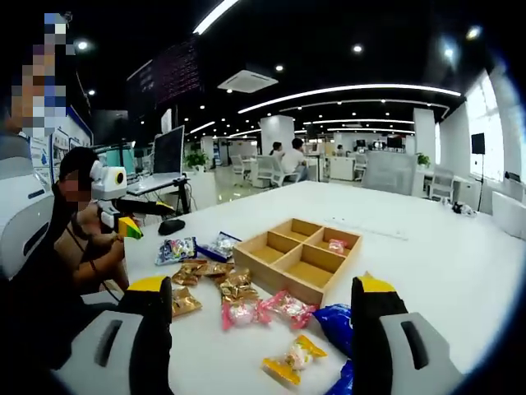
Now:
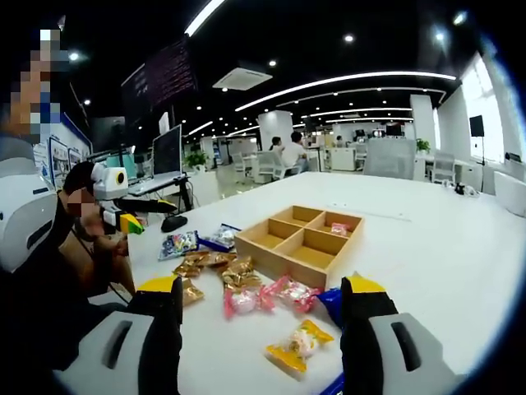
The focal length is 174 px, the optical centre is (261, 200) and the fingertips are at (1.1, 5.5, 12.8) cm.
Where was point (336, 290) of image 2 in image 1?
[332, 308]
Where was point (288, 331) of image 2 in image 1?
[284, 346]
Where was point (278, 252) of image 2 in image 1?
[276, 267]
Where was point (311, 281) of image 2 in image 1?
[308, 298]
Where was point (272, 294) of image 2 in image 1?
[269, 308]
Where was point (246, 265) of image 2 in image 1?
[244, 277]
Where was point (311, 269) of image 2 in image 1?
[308, 287]
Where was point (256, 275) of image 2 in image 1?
[253, 288]
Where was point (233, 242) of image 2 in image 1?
[232, 252]
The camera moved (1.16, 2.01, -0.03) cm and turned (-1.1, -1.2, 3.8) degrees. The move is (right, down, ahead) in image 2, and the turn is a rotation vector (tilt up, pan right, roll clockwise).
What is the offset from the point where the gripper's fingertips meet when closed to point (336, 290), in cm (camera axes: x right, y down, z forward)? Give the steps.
In image 1: (332, 308)
Lens distortion: too large to triangulate
Estimated depth ≈ 18.3 cm
Right of the camera ≈ 9.4 cm
Down from the camera ≈ 11.2 cm
Offset = (right, down, depth) − fingertips = (9.4, 11.2, 18.3) − (1.1, 5.5, 12.8) = (8.3, 5.7, 5.5) cm
Between the fingers? no
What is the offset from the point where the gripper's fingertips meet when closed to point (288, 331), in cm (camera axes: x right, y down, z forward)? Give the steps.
In image 1: (284, 346)
Lens distortion: too large to triangulate
Estimated depth ≈ 16.9 cm
Right of the camera ≈ 3.3 cm
Down from the camera ≈ 16.2 cm
Offset = (right, down, depth) − fingertips = (3.3, 16.2, 16.9) − (1.1, 5.5, 12.8) = (2.2, 10.7, 4.1) cm
Between the fingers? no
